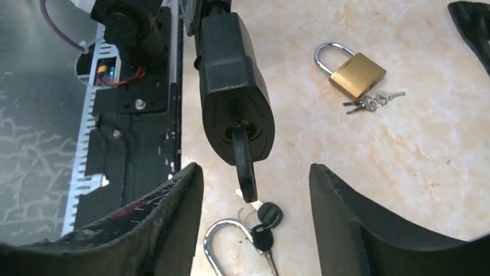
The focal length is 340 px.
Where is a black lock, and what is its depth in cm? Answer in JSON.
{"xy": [238, 119], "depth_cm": 13.7}
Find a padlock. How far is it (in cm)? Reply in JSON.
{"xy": [360, 72], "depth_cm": 47.8}
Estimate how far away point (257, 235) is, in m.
0.381
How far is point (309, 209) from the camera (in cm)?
40.6
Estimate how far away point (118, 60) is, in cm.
52.0
